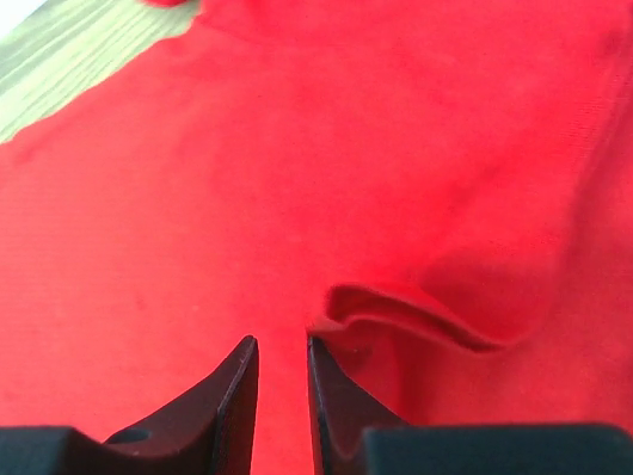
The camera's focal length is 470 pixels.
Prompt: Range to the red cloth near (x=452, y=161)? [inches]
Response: 6.4 inches

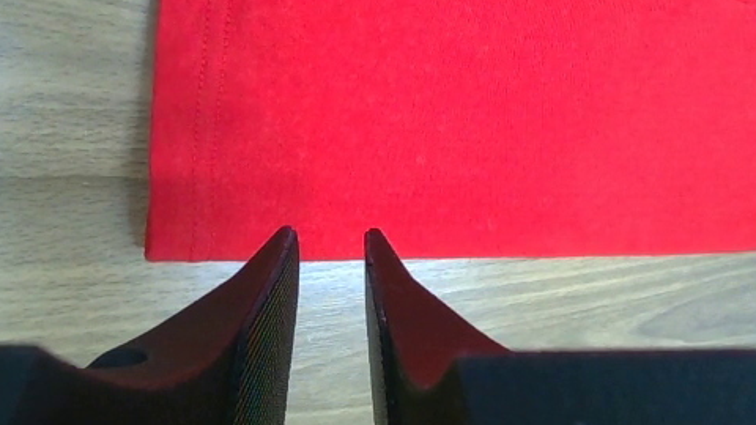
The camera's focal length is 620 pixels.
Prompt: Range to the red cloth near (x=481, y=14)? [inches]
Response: 8.9 inches

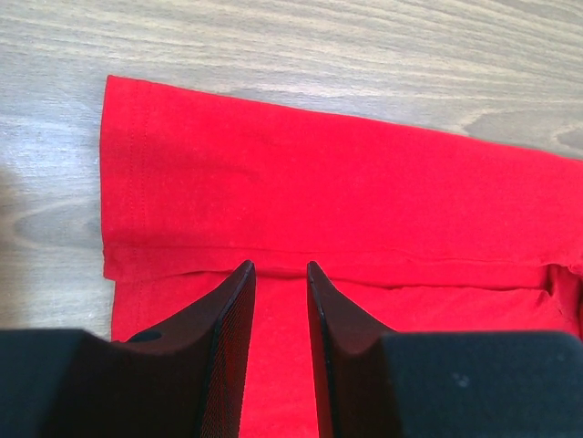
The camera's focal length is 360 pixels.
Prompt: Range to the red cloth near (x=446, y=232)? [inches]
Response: 10.9 inches

